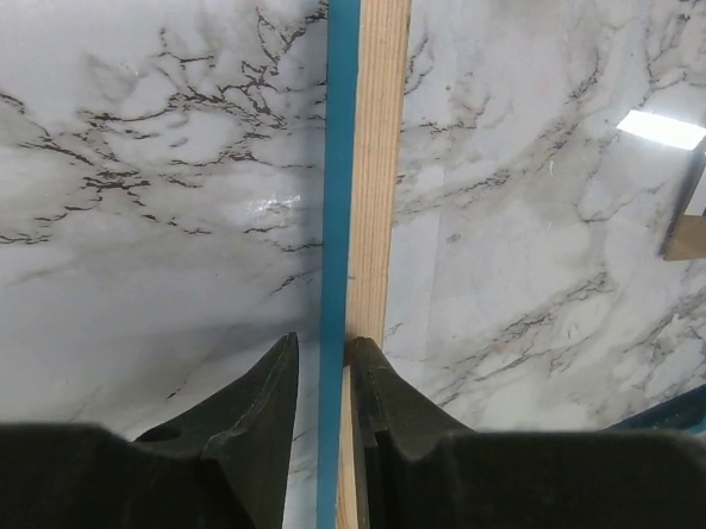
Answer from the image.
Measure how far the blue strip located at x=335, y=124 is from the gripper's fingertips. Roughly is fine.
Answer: Straight-line range from the fingertips to the blue strip located at x=335, y=124: 3 in.
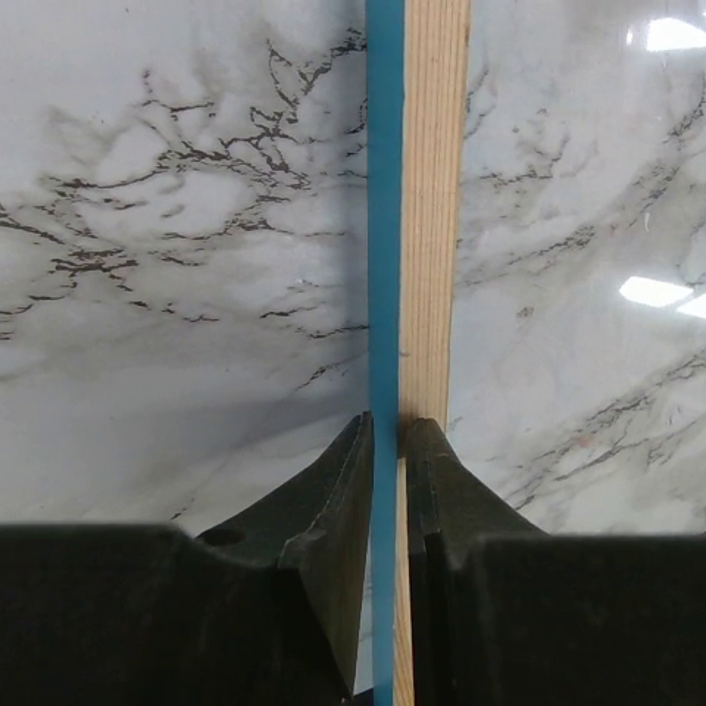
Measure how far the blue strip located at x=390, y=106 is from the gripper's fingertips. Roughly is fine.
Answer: Straight-line range from the fingertips to the blue strip located at x=390, y=106: 3 in.
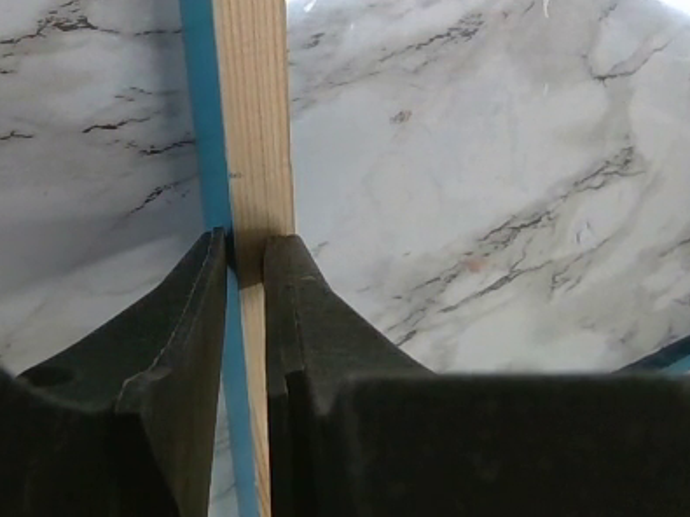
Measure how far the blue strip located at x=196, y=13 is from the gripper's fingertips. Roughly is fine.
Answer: Straight-line range from the fingertips to the blue strip located at x=196, y=13: 2 in.
